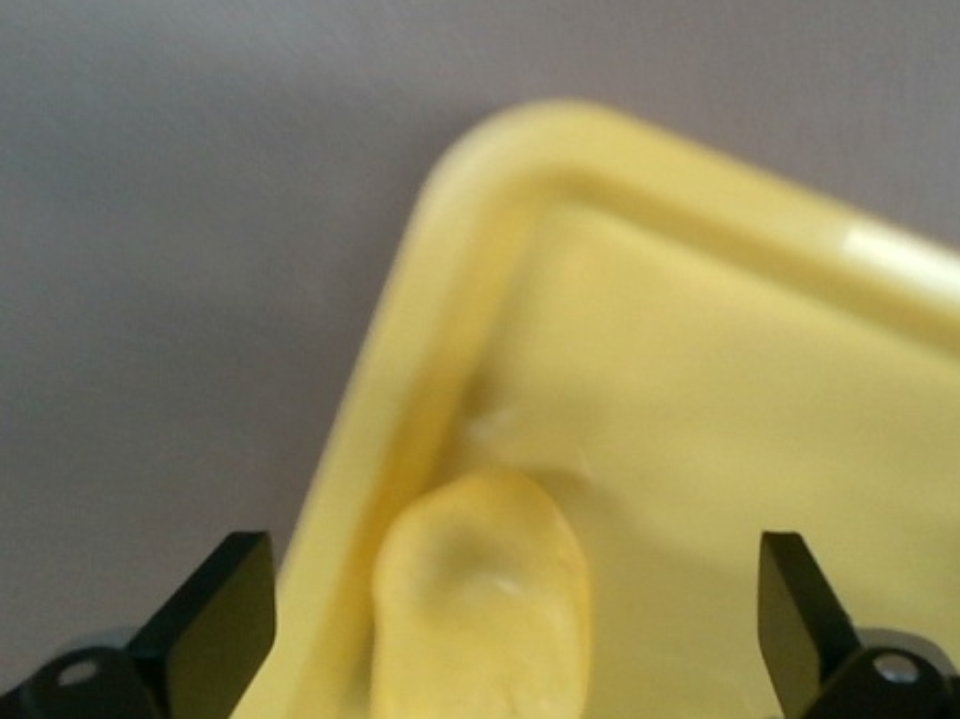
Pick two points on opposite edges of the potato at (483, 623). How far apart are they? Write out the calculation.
Real span ≈ 5.4 cm
Opposite edges: (373, 623), (592, 623)
Span in pixels = 592 - 373 = 219 px
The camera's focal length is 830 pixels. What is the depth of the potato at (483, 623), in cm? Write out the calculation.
Depth = focal length × real span / span in pixels = 830 × 5.4 / 219 = 20.5 cm
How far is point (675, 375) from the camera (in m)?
0.223
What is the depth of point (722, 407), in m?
0.223
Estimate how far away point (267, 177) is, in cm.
23.5
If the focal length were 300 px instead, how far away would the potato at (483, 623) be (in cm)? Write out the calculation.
Depth = focal length × real span / span in pixels = 300 × 5.4 / 219 = 7.4 cm
